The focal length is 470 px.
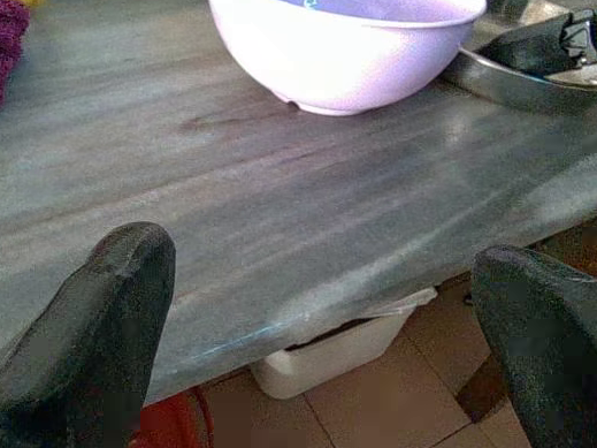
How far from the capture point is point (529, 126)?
0.897 feet

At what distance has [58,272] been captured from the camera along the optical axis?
154 millimetres

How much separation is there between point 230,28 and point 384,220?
4.48 inches

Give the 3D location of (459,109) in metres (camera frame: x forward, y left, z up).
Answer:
(0.276, -0.095, 0.067)

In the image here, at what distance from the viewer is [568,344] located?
7.0 cm

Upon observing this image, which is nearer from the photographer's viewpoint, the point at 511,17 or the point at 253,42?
the point at 253,42

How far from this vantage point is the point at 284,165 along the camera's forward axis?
8.38 inches

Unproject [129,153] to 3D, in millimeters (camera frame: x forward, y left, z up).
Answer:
(205, 75, 31)

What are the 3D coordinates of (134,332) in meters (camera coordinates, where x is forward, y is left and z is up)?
(0.076, 0.027, -0.018)

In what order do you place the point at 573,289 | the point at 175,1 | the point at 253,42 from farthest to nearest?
the point at 175,1 > the point at 253,42 > the point at 573,289

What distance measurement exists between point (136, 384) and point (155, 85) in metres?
0.206

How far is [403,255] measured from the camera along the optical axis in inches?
7.16

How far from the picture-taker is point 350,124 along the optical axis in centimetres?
24.7

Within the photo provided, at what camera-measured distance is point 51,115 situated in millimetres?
218

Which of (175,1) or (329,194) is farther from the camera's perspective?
(175,1)

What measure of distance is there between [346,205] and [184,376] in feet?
0.318

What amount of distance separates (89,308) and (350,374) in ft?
3.118

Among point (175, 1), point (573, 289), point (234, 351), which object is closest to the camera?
point (573, 289)

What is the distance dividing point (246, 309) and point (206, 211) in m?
0.049

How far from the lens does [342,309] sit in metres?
0.164

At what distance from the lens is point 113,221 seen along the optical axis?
6.82 inches

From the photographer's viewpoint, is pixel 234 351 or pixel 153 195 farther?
pixel 153 195
